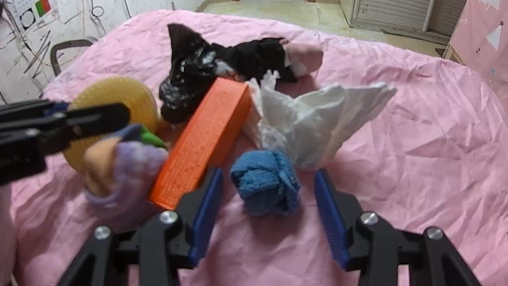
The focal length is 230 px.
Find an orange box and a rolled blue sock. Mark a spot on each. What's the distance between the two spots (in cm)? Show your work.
Orange box: pixel (204, 142), depth ≈ 12.4 cm
Rolled blue sock: pixel (268, 183), depth ≈ 10.6 cm
Difference across the image ≈ 3.9 cm
Depth difference = 12.4 − 10.6 = 1.8 cm
Distance = √(difference across the image² + depth difference²) = √(3.9² + 1.8²) = 4.3 cm
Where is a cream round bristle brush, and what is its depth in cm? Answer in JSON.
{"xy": [128, 92], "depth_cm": 12.9}
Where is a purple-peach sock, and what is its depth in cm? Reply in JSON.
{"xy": [122, 168], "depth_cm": 9.5}
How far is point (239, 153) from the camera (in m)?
0.150
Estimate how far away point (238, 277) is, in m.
0.098
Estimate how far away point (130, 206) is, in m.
0.099
